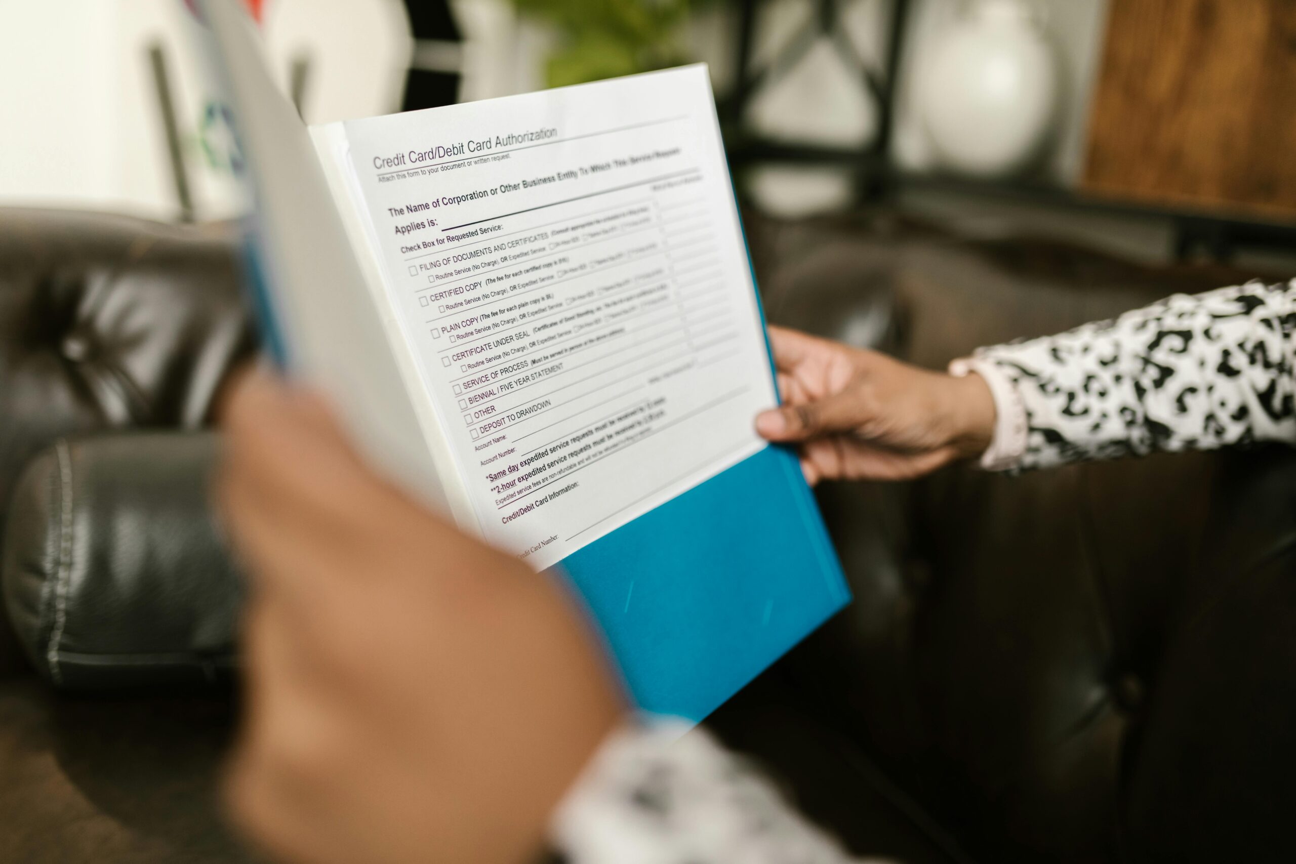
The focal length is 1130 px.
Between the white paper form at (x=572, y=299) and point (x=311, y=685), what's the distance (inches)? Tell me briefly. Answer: Looks like 9.6 inches.
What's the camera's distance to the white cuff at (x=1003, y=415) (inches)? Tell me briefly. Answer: Approximately 25.4 inches.
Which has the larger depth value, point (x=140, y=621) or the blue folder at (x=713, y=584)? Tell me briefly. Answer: Point (x=140, y=621), by depth.
